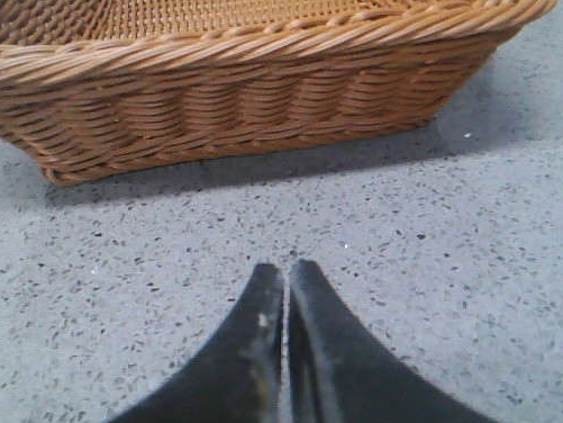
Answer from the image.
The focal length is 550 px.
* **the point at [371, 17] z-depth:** 18 centimeters
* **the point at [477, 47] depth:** 19 centimeters
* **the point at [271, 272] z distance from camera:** 11 centimeters
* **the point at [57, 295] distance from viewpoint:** 19 centimeters
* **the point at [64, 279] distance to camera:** 20 centimeters
